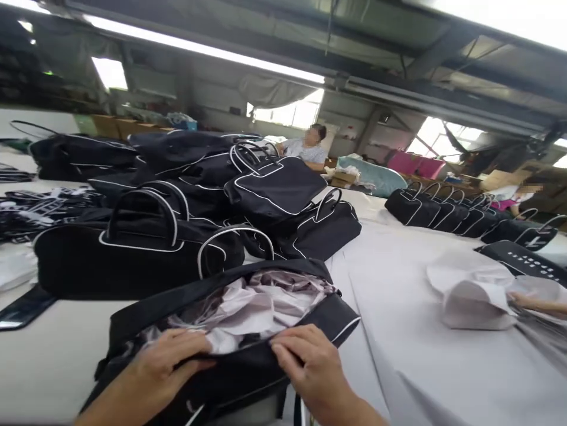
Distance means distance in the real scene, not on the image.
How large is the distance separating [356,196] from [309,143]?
2.803 ft

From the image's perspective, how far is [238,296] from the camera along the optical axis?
367 millimetres

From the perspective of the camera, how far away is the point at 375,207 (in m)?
1.598

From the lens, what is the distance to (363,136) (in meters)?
6.935

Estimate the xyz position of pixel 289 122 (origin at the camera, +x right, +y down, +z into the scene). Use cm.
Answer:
(24.0, -430.6, 660.4)

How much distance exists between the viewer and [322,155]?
5.666ft

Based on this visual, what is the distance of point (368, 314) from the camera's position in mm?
593

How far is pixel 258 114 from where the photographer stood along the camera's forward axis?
6.685 metres

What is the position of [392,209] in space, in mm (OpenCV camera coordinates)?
(969, -47, 1479)

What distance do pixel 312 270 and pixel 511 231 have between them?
1.861m

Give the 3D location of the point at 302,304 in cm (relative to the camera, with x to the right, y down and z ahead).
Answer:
(4.2, 24.8, 38.1)

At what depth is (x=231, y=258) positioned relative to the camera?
679 millimetres

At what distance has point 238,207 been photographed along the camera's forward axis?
0.702 m

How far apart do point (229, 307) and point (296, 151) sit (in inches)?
63.05

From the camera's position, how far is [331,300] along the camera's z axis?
39.1 centimetres

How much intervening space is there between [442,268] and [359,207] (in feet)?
3.098

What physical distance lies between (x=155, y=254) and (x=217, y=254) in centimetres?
24.1

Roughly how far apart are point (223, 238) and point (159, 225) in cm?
21.8
